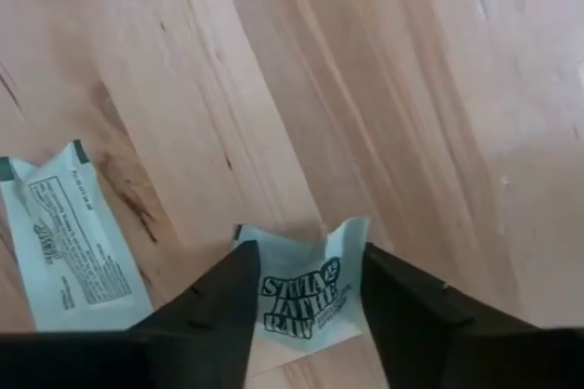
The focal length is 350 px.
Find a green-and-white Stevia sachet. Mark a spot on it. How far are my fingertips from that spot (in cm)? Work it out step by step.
Where the fingertips would meet: at (313, 254), depth ≈ 10.9 cm
Green-and-white Stevia sachet: at (85, 291), depth ≈ 11.8 cm
Ahead = object depth − fingertip depth = 11.8 − 10.9 = 0.9 cm
Right of the fingertips ≈ -7.6 cm
Down from the fingertips ≈ 1.4 cm
Total distance = √(ahead² + right² + down²) = √(0.9² + (-7.6)² + 1.4²) = 7.8 cm
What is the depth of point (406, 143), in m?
0.117
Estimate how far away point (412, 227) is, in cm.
12.2
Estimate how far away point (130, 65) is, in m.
0.110
